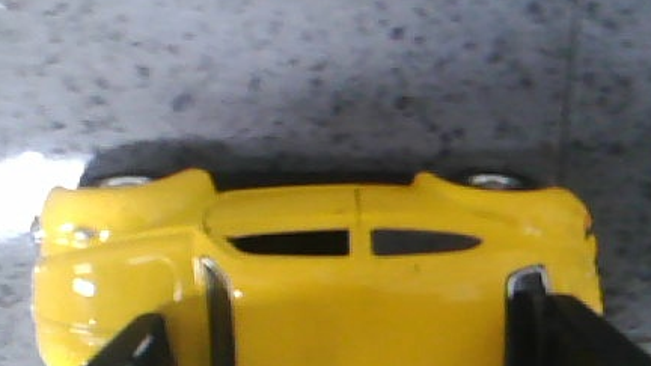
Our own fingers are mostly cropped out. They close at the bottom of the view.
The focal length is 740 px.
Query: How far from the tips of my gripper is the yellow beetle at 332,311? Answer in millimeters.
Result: Around 12 millimeters to the yellow beetle at 332,311.
